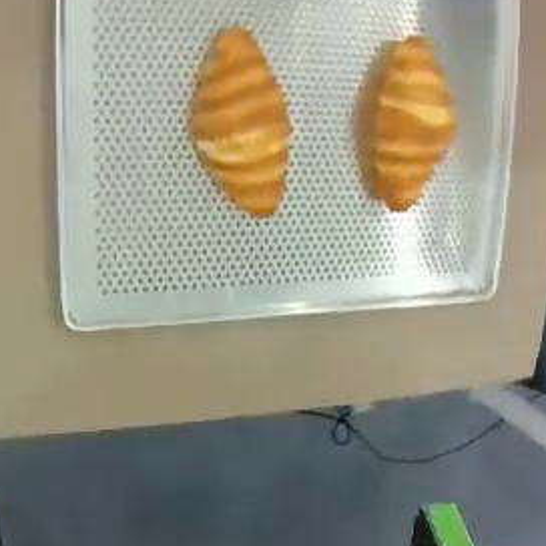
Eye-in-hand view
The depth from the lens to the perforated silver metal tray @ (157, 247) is 57.3 cm.
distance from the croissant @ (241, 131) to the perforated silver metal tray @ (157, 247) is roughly 11.7 cm
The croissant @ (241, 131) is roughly 7.1 cm across.
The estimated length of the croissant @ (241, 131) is 13.7 cm.
